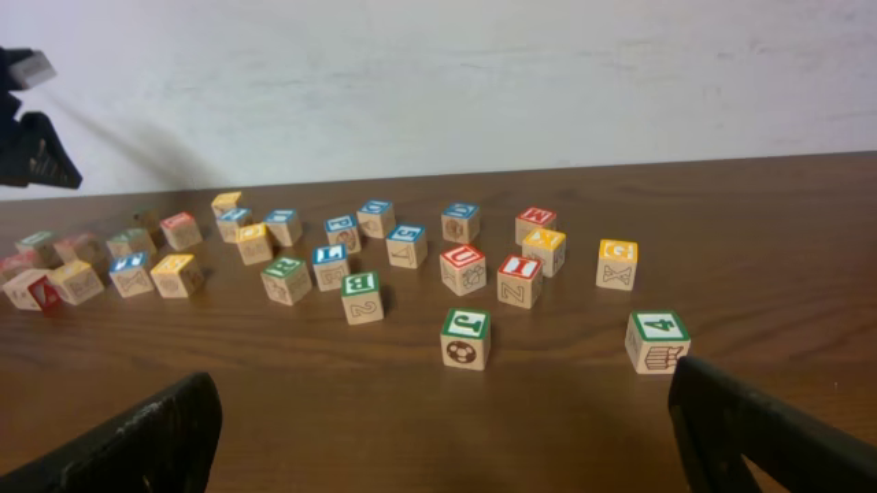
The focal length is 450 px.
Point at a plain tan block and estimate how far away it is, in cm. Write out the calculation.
Location: (74, 278)
Edges: (67, 264), (86, 299)
Size in the image = √((86 - 67)² + (299 - 264)²) = 40 px
Actual size ≈ 3.8 cm
Distance from the camera = focal length × actual size / size in the image = 450 × 3.8 / 40 = 42.8 cm
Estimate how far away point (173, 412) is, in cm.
7.8
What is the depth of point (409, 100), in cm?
57.4
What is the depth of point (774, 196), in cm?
48.6
